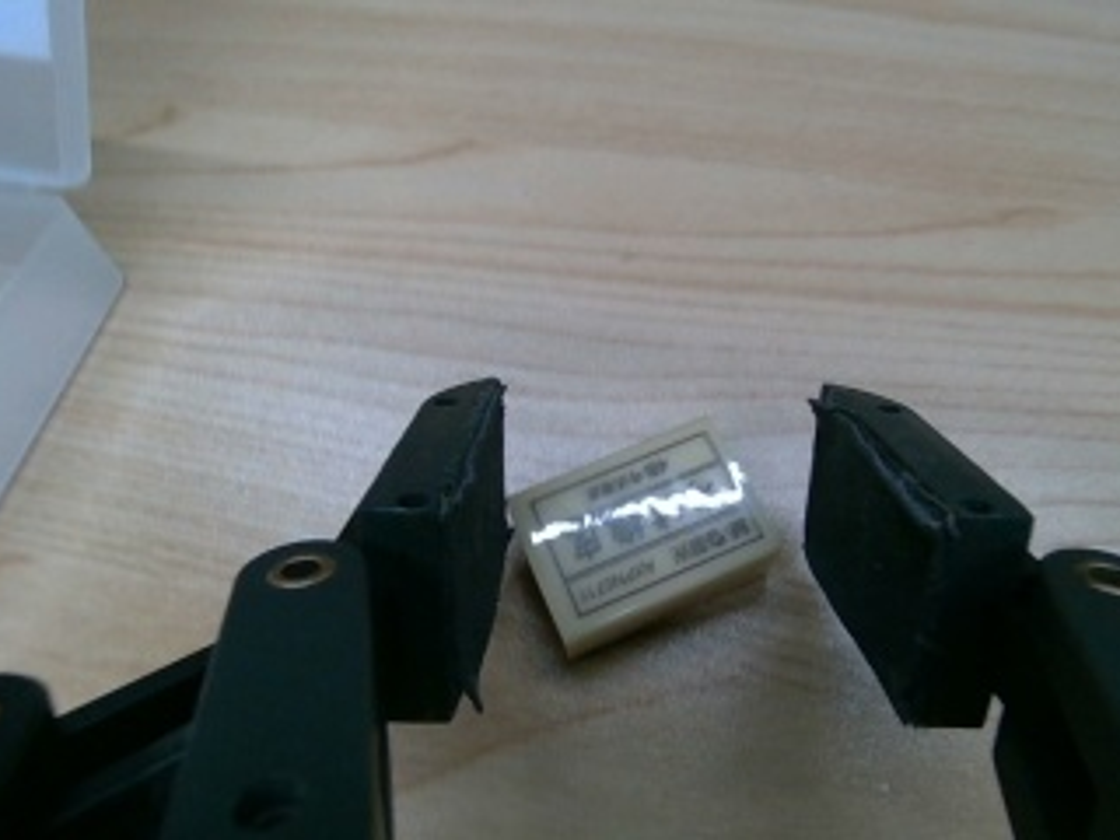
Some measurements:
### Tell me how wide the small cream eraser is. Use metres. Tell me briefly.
A gripper closing on the small cream eraser needs an opening of about 0.022m.

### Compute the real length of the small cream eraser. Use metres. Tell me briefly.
The real-world length of the small cream eraser comes to approximately 0.032m.

